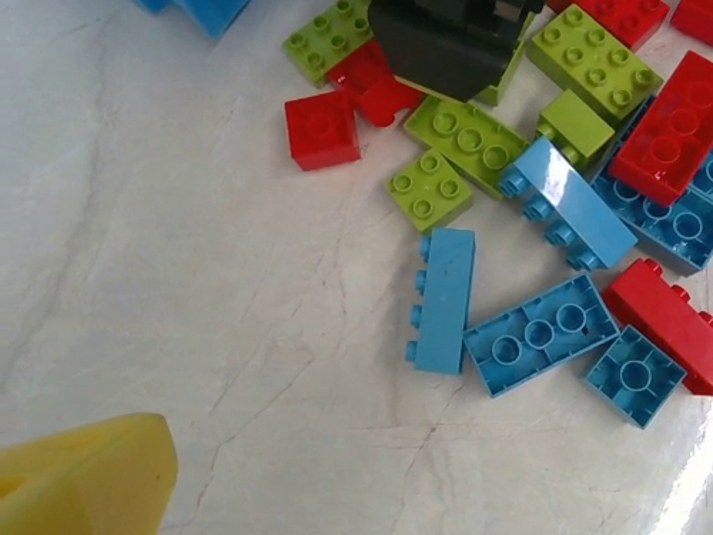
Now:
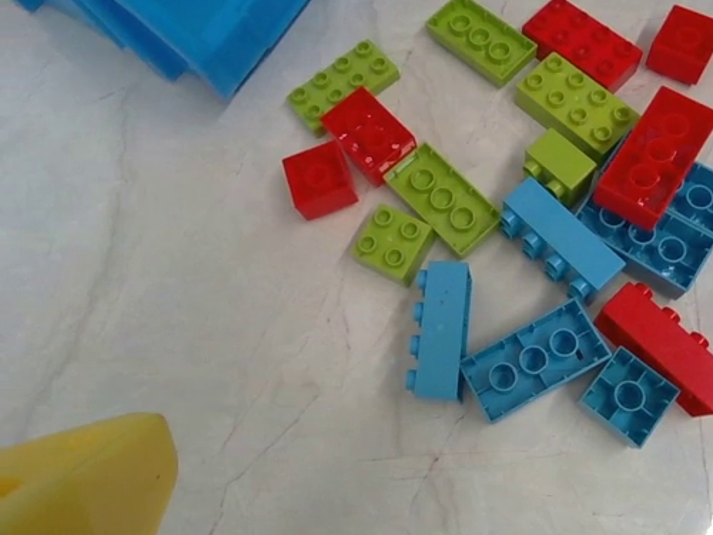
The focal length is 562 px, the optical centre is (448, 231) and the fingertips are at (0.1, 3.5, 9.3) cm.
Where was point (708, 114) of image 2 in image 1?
out of view
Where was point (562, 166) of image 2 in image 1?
[578, 131]
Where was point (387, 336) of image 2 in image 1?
[386, 301]
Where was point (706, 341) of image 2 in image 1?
out of view
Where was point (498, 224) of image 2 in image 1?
[504, 187]
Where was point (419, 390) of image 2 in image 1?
[420, 362]
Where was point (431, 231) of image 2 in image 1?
[436, 195]
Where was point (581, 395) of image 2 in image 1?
[585, 372]
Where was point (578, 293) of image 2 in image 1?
[585, 267]
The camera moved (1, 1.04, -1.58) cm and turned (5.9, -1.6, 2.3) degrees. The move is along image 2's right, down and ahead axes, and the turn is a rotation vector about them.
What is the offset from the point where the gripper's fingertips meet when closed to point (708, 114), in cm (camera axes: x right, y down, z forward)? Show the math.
Same point in image 1: out of view, so can't triangulate
Depth by eye: about 26.5 cm
Right of the camera: about 12.4 cm
Down from the camera: about -5.6 cm
Offset = (right, down, depth) - fingertips = (12.4, -5.6, 26.5) - (0.1, 3.5, 9.3) = (12.3, -9.1, 17.2) cm
Between the fingers? no
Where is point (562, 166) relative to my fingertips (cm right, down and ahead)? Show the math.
Same point in image 1: (578, 131)
Lens distortion: small
Without the rotation = (578, 131) rotated by (-5.9, 1.6, -2.3) degrees = (590, 184)
Parallax in x = 590 - 562 = 28 px
Pixels from centre = 590 - 448 = 142 px
Depth = (focal length * move right - pixels from centre * move ahead) / parallax = (562 * 1 - 142 * (-1.58)) / 28 = (562 - (-224.36)) / 28 = 786.36 / 28 = 28.1 cm
Right of the camera = (x - centre x) * depth / focal length = (562 - 448) * 28.1 / 562 = 5.7 cm
Down from the camera = (y - centre y) * depth / focal length = (166 - 231) * 28.1 / 562 = -3.2 cm
Offset = (right, down, depth) - fingertips = (5.7, -3.2, 28.1) - (0.1, 3.5, 9.3) = (5.6, -6.7, 18.8) cm
Between the fingers? no
